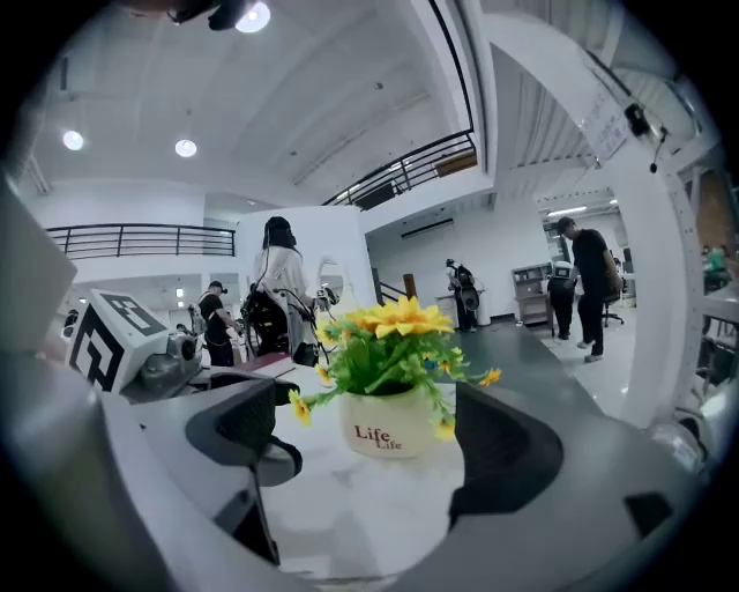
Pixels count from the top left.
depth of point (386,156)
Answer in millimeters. ~5356 mm
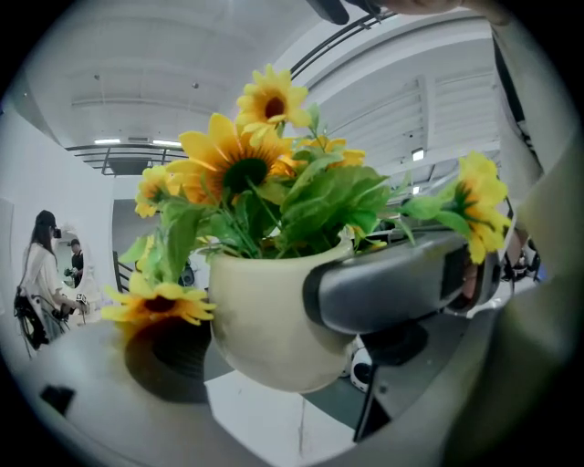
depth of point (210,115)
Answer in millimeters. ~3655 mm
